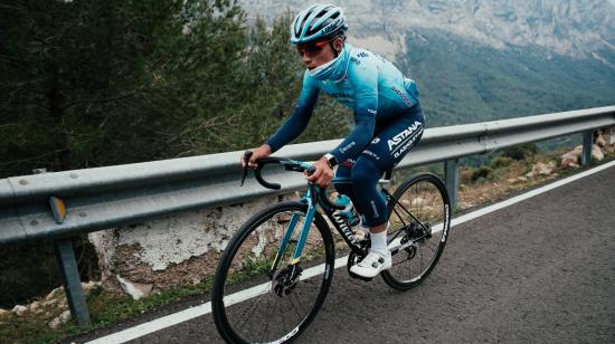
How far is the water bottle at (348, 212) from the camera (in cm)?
333.6
